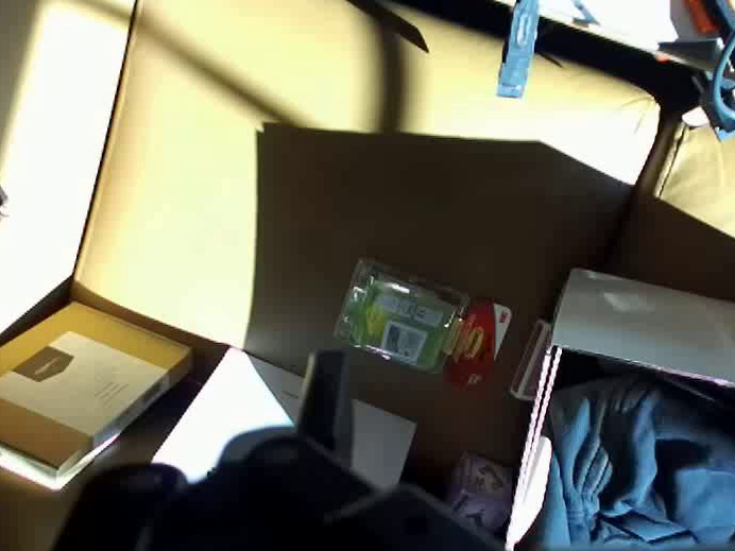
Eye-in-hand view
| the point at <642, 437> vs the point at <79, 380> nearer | The point at <642, 437>. |
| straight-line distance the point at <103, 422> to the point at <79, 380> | 71 mm. |
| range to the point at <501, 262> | 828 mm. |
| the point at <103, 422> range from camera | 809 mm. |
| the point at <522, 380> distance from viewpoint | 842 mm. |
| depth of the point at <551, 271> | 831 mm. |
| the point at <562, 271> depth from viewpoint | 833 mm. |
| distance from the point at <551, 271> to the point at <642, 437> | 229 mm. |
